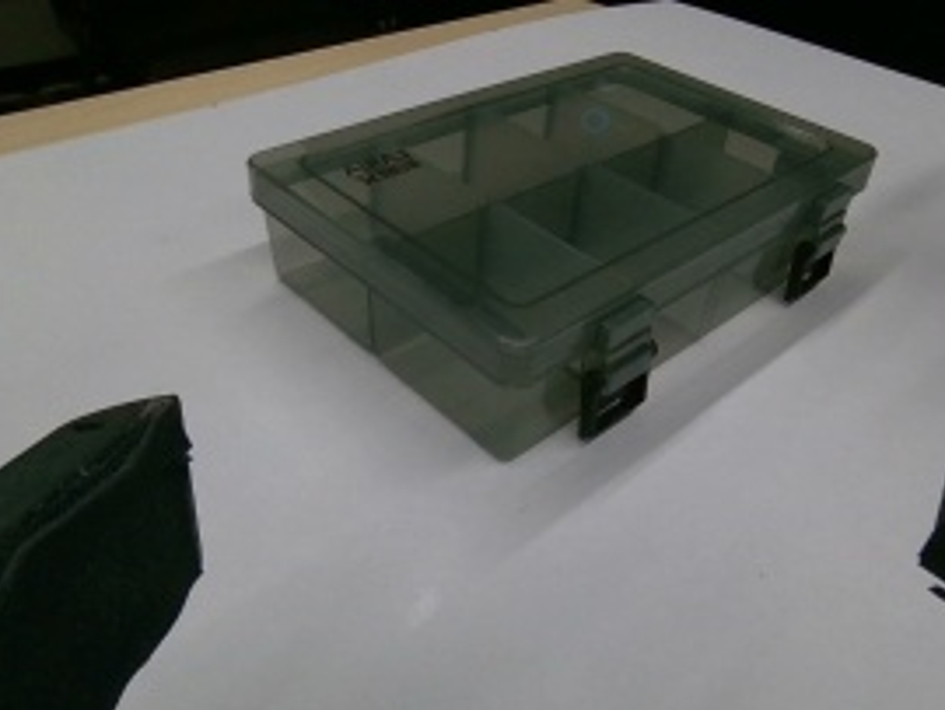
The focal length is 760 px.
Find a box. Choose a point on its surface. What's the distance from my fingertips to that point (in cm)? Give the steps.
Where the fingertips would meet: at (578, 433), depth ~ 11.2 cm
Box: at (530, 229), depth ~ 23.7 cm
Forward = object depth - fingertip depth = 23.7 - 11.2 = 12.5 cm
Right of the fingertips ~ -0.4 cm
Down from the fingertips ~ -6.1 cm
Straight-line distance = sqrt(forward**2 + right**2 + down**2) = sqrt(12.5**2 + (-0.4)**2 + (-6.1)**2) = 13.9 cm
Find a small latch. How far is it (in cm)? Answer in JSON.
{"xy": [621, 355], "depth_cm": 21.6}
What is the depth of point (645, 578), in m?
0.198
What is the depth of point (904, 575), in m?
0.204
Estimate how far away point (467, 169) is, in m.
0.315
